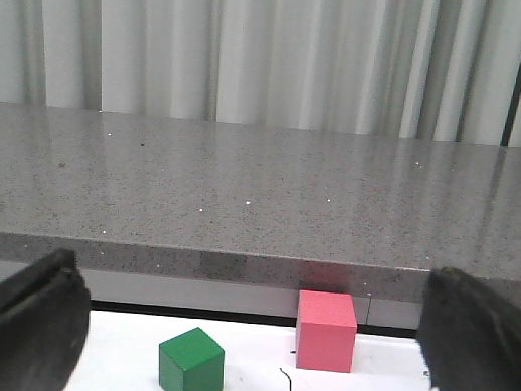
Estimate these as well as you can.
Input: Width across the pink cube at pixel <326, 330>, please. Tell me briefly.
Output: My estimate is 62mm.
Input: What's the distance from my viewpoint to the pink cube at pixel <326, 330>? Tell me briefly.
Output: Close to 518mm.
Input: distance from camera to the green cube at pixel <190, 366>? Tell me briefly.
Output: Its depth is about 462mm.
